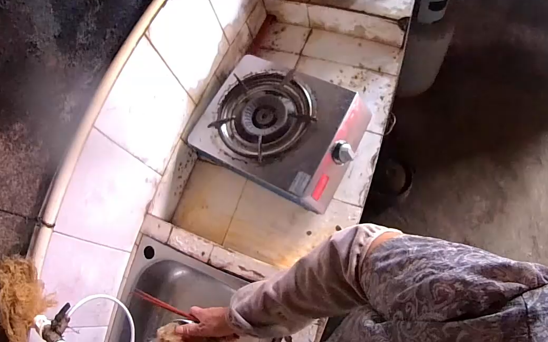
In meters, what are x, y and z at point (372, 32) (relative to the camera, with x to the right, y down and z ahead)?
(0.284, -0.411, 0.868)

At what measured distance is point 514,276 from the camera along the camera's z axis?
0.146m

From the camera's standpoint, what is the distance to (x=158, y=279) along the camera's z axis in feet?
2.465

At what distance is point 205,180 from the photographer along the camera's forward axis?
858 mm

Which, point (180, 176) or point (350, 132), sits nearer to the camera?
point (350, 132)

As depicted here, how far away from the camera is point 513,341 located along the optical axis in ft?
0.393

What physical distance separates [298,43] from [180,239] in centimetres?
67.4

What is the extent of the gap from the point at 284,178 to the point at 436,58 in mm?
1006

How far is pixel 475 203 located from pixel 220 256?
1210mm

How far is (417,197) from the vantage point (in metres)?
1.314

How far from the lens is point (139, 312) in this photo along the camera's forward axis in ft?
2.517

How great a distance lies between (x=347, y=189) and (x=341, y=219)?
0.074 meters

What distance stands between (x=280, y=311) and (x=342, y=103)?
506mm

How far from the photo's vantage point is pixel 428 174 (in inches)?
51.68

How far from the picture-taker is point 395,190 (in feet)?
4.275

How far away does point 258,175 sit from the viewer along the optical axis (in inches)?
28.29

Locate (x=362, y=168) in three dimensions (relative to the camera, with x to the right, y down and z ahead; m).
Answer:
(0.216, -0.006, 0.779)

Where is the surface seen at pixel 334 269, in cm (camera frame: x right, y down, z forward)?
(7.0, 11.9, 37.4)

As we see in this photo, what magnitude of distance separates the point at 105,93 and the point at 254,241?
1.566ft
